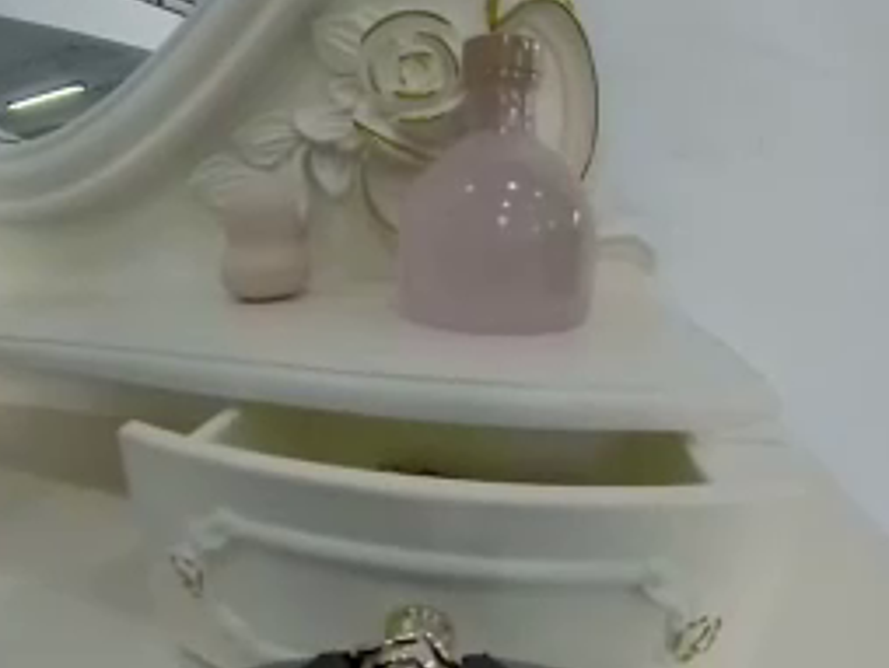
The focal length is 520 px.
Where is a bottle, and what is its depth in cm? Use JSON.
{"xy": [491, 222], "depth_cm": 17.3}
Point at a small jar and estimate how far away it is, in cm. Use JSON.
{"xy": [267, 246], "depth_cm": 22.2}
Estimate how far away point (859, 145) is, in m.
0.219
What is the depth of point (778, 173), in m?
0.235
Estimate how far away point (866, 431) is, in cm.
27.5
